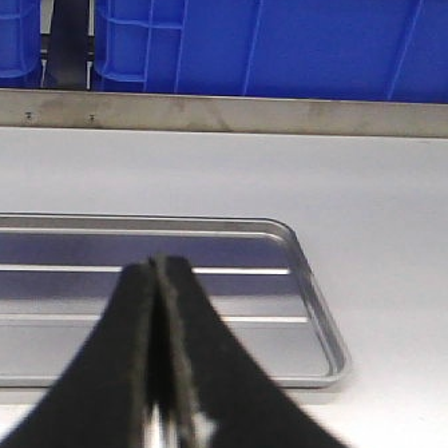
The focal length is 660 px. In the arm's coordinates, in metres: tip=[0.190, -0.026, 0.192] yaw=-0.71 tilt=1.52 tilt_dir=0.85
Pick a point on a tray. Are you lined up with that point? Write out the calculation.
Tray: pixel (16, 286)
Spot straight below the gripper: below the picture
Error right in the picture ~ -0.069 m
Error up in the picture ~ 0.232 m
Picture right, in the arm's axes = (cos(yaw), sin(yaw)) = (cos(-0.71), sin(-0.71)) = (0.758, -0.652)
Picture up, in the arm's axes = (-sin(yaw), cos(yaw)) = (0.652, 0.758)
Move = error right * picture right + error up * picture up = -0.069 * (0.758, -0.652) + 0.232 * (0.652, 0.758) = (0.099, 0.221) m
Target = tip + move = (0.190, -0.026) + (0.099, 0.221) = (0.289, 0.195) m
Distance to move = sqrt(0.099**2 + 0.221**2) = 0.242 m
Lined up (within 0.02 m)? 0.242 >= 0.02, so no
